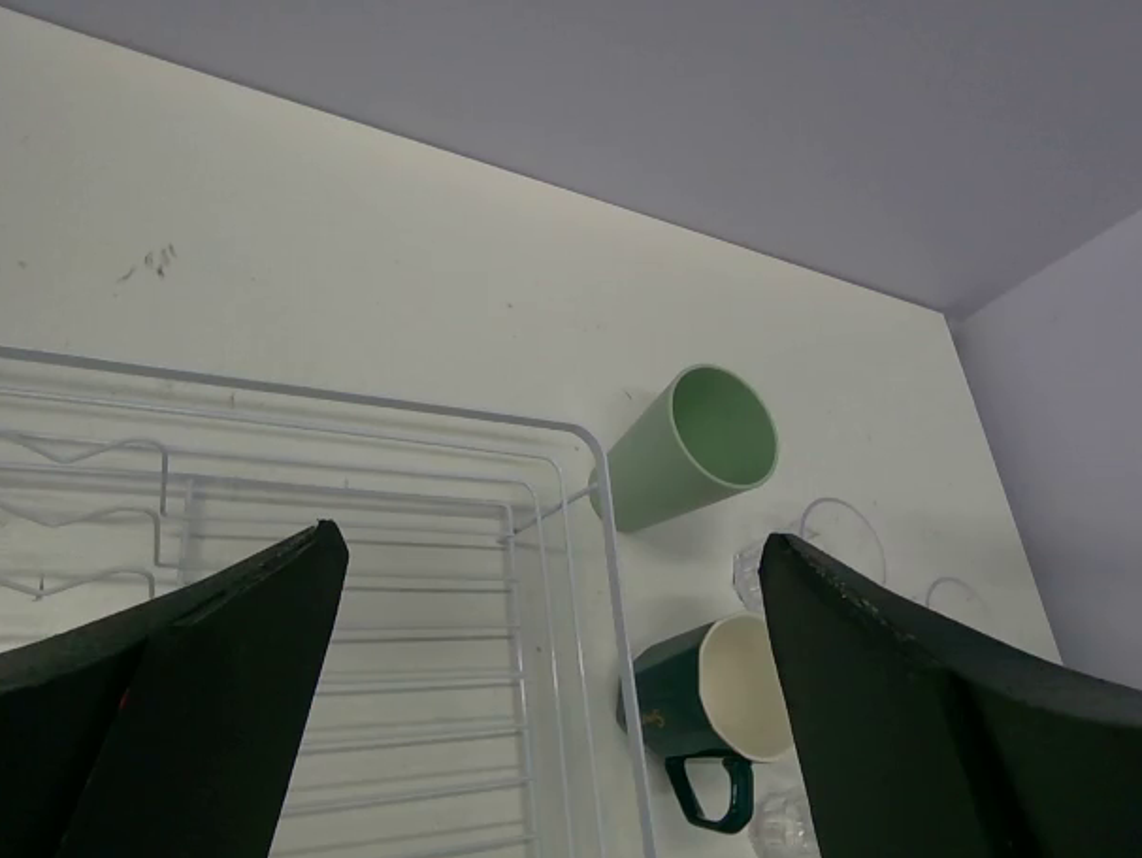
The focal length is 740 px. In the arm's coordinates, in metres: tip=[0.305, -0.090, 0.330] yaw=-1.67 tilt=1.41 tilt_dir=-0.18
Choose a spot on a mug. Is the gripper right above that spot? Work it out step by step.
Mug: pixel (709, 696)
Where the gripper would land: (284, 740)
Offset right in the picture ≈ 0.201 m
Offset up in the picture ≈ 0.027 m
Picture right, in the arm's axes = (cos(yaw), sin(yaw)) = (cos(-1.67), sin(-1.67)) = (-0.099, -0.995)
Picture up, in the arm's axes = (-sin(yaw), cos(yaw)) = (0.995, -0.099)
Move = offset right × picture right + offset up × picture up = 0.201 × (-0.099, -0.995) + 0.027 × (0.995, -0.099) = (0.007, -0.203) m
Target = tip + move = (0.305, -0.090) + (0.007, -0.203) = (0.312, -0.293) m
Length of the move = √(0.007² + (-0.203)²) = 0.203 m
Lined up (within 0.02 m)? 0.203 ≥ 0.02, so no
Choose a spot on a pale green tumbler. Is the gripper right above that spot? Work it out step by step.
Pale green tumbler: pixel (668, 451)
Where the gripper would land: (284, 740)
Offset right in the picture ≈ 0.173 m
Offset up in the picture ≈ 0.168 m
Picture right, in the arm's axes = (cos(yaw), sin(yaw)) = (cos(-1.67), sin(-1.67)) = (-0.099, -0.995)
Picture up, in the arm's axes = (-sin(yaw), cos(yaw)) = (0.995, -0.099)
Move = offset right × picture right + offset up × picture up = 0.173 × (-0.099, -0.995) + 0.168 × (0.995, -0.099) = (0.150, -0.189) m
Target = tip + move = (0.305, -0.090) + (0.150, -0.189) = (0.455, -0.279) m
Length of the move = √(0.150² + (-0.189)²) = 0.241 m
Lined up (within 0.02 m)? 0.241 ≥ 0.02, so no
